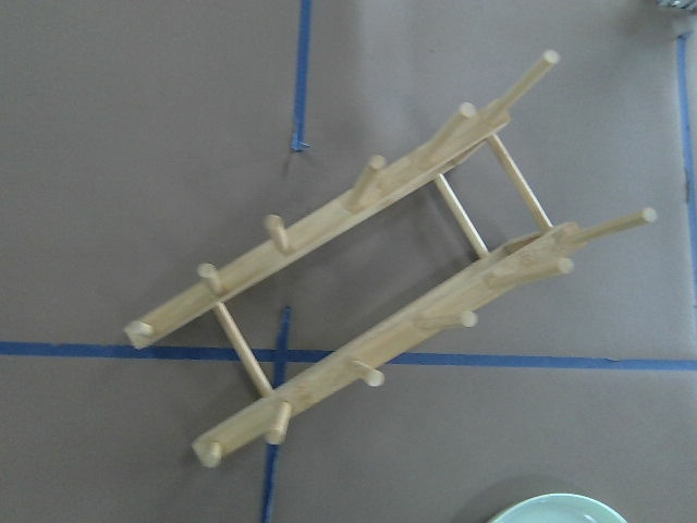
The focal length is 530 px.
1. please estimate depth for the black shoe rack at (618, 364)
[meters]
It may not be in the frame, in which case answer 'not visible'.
not visible
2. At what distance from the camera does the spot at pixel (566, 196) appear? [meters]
That's 0.491 meters.
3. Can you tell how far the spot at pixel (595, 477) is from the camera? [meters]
Estimated at 0.463 meters.
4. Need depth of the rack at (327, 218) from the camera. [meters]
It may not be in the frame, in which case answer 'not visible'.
Approximately 0.423 meters.
